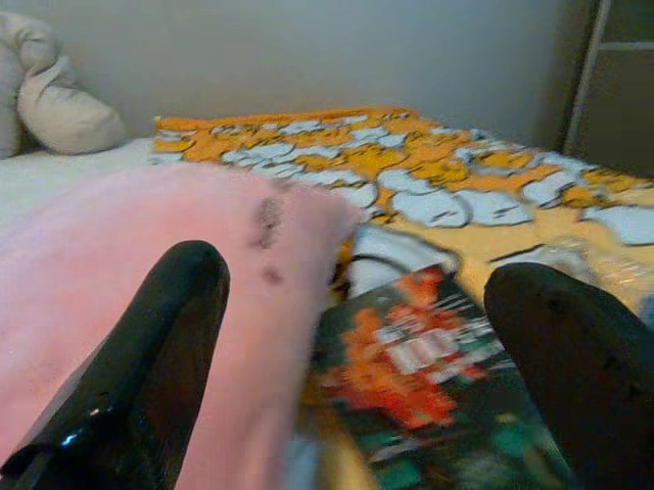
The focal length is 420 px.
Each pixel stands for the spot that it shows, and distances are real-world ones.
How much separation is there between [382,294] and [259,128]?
84.6cm

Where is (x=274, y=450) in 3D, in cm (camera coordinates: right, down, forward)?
(-2.0, 7.8, 15.4)

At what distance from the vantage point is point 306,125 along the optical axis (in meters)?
1.10

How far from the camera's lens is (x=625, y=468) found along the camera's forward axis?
2.52 inches

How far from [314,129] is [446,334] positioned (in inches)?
33.52

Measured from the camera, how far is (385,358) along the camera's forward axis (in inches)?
11.26

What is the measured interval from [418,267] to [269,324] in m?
0.21

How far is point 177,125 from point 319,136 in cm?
39.4

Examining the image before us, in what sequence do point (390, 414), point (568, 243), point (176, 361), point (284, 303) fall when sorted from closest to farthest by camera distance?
1. point (176, 361)
2. point (284, 303)
3. point (390, 414)
4. point (568, 243)

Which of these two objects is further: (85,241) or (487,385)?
(487,385)

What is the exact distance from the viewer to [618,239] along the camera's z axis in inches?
18.18

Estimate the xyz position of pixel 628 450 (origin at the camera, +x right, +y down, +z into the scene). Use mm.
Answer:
(46, 32, 63)

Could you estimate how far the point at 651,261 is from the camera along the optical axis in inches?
16.22

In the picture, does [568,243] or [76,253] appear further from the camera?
[568,243]

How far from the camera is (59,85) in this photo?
94.5cm

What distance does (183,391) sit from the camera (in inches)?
2.83

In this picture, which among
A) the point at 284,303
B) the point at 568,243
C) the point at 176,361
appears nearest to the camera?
the point at 176,361

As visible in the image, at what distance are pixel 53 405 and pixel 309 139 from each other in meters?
0.95

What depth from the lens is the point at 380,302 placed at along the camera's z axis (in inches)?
13.02

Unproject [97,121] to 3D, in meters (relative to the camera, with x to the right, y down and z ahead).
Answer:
(-0.531, -0.277, 0.950)

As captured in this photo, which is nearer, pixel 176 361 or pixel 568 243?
pixel 176 361

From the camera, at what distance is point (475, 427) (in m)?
0.24
